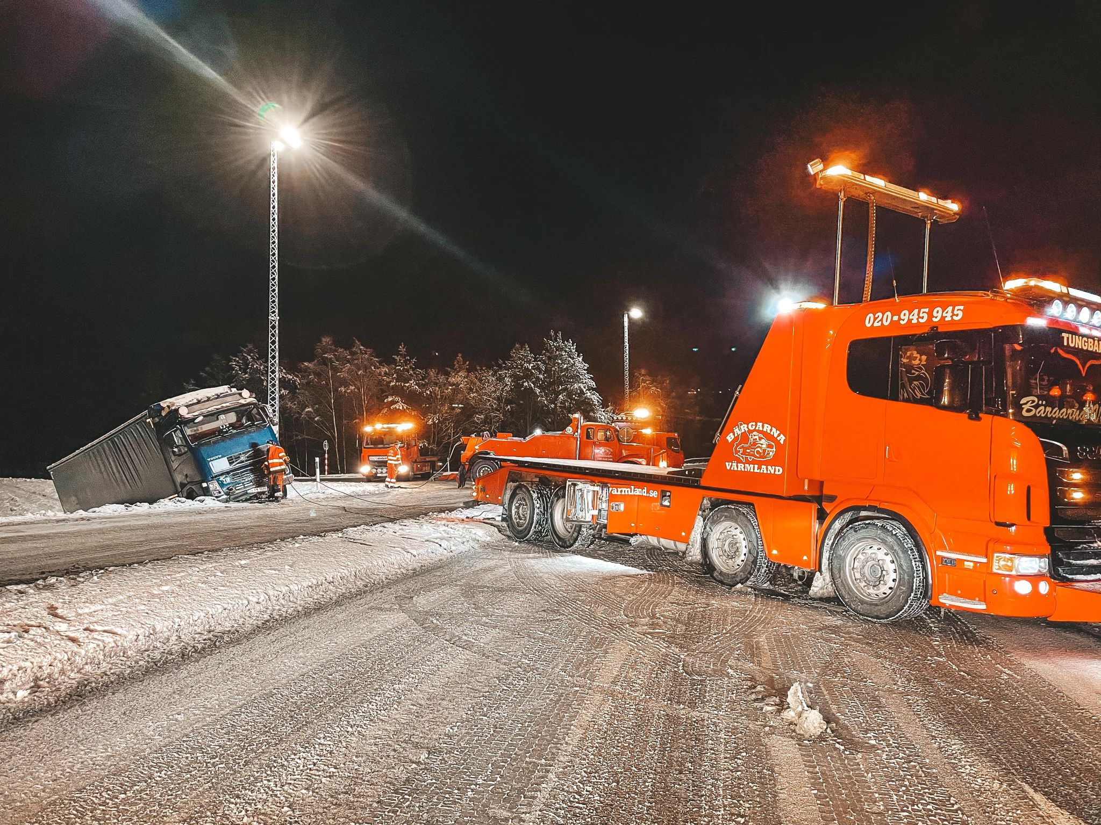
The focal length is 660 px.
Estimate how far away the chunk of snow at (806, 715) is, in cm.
418.0
